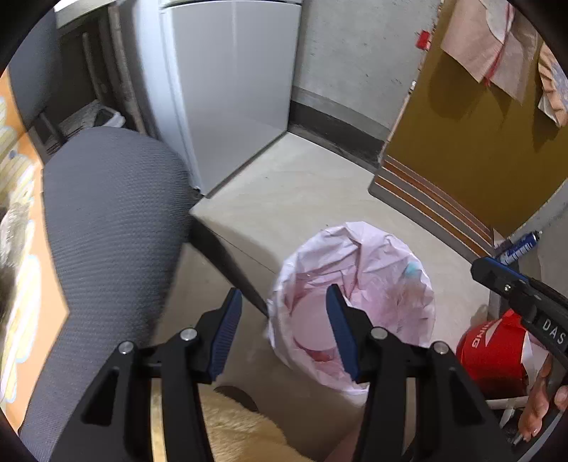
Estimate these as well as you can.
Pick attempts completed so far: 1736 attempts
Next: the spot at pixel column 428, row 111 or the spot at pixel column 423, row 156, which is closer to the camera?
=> the spot at pixel column 428, row 111
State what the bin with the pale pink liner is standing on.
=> The floor
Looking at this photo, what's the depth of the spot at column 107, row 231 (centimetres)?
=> 10.5cm
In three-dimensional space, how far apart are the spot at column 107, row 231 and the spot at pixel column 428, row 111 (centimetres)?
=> 86.0cm
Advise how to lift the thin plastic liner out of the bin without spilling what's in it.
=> Gather the rim, lift slowly
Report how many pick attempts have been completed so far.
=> So far, 1736 pick attempts have been completed.
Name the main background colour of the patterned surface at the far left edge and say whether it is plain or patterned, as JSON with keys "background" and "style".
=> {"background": "orange", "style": "patterned"}
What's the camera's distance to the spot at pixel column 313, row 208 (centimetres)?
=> 72.9cm
